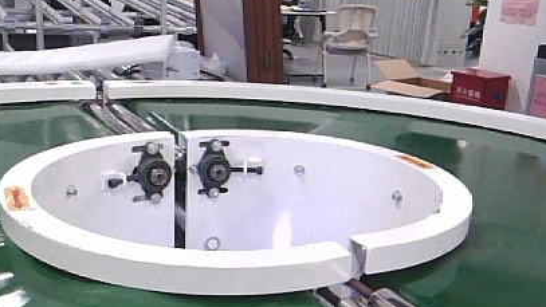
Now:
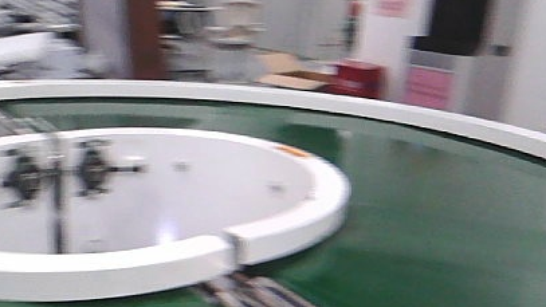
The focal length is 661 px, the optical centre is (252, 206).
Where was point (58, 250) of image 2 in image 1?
[181, 244]
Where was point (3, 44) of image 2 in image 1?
[131, 45]
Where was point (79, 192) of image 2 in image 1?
[200, 190]
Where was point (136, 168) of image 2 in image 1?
[255, 169]
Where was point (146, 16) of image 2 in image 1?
[264, 20]
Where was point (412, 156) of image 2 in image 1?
[540, 171]
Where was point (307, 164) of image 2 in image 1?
[430, 175]
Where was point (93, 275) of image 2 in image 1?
[217, 271]
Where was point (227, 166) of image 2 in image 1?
[344, 172]
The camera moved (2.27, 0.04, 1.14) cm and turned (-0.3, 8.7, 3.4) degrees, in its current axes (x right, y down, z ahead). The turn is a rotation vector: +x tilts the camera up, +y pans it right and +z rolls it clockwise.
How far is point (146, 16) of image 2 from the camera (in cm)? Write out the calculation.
Match in image 1: (264, 20)
Lens distortion: small
Without the rotation = (264, 20) rotated by (0.3, -8.7, -3.4) degrees = (152, 17)
Parallax in x = 152 - 146 = 6 px, too small to triangulate
Depth by eye ≈ 207.2 cm
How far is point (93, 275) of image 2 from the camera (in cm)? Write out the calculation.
Match in image 1: (217, 271)
Lens distortion: small
Without the rotation = (217, 271) rotated by (0.3, -8.7, -3.4) degrees = (119, 274)
Parallax in x = 119 - 93 = 26 px
Pixels from centre = 119 - 252 = -133 px
Depth = (focal length · move right - pixels from centre · move ahead) / parallax = (661 · 2.27 - (-133) · 1.14) / 26 = (1500.47 - (-151.62)) / 26 = 1652.09 / 26 = 63.5 cm
